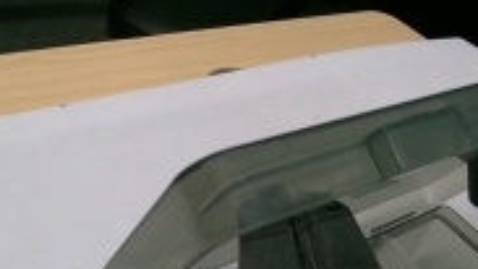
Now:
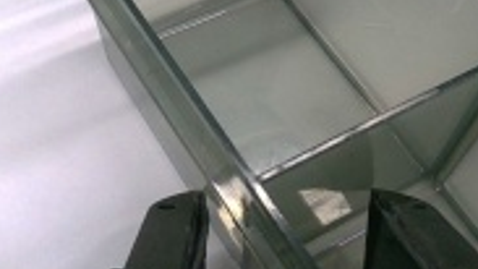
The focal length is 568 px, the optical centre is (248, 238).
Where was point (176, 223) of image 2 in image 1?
on the gripper
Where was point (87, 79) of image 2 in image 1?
out of view
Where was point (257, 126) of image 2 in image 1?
out of view
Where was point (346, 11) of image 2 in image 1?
out of view
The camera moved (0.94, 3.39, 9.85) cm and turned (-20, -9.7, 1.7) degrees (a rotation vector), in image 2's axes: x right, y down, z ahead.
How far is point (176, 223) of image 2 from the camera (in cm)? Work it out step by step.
Same point in image 1: it moves with the camera, so can't triangulate
Estimated depth ≈ 8.8 cm
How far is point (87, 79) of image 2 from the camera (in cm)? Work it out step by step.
Same point in image 1: out of view, so can't triangulate
Estimated depth ≈ 13.0 cm
